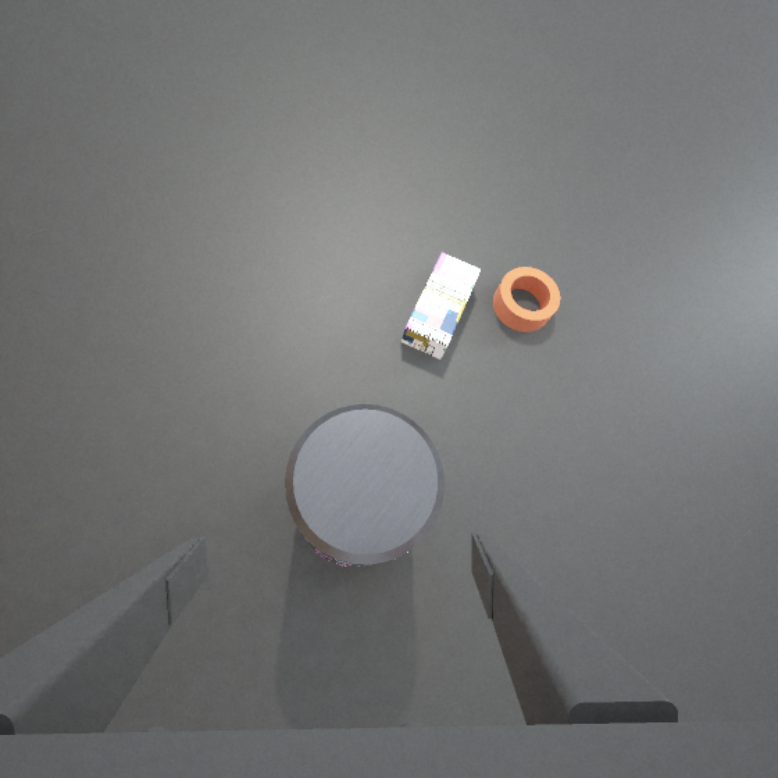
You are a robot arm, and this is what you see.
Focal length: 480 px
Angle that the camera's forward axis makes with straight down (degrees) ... 22
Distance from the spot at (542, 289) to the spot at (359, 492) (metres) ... 0.252
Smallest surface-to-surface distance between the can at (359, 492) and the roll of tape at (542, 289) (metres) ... 0.149
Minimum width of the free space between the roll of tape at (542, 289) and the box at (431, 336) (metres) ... 0.019
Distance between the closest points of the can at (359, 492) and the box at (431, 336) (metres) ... 0.090
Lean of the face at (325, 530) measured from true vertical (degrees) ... 90
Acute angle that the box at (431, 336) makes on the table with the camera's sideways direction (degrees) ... 66
